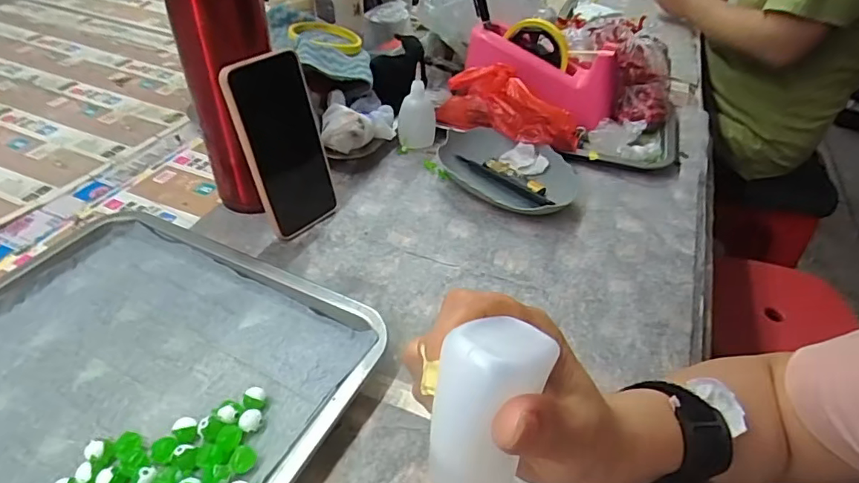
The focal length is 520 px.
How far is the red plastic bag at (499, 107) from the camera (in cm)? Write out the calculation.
Endpoints: (436, 109), (578, 140)
Physical size ≈ 17.2 cm
Size in pixels = √((578 - 436)² + (140 - 109)²) = 145 px
Distance from the camera = focal length · physical size / size in pixels = 520 · 17.2 / 145 = 61.7 cm
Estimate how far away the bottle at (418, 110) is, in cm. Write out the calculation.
Endpoints: (416, 78), (416, 149)
Physical size ≈ 8.7 cm
Size in pixels = 149 - 78 = 71 px
Distance from the camera = focal length · physical size / size in pixels = 520 · 8.7 / 71 = 63.7 cm
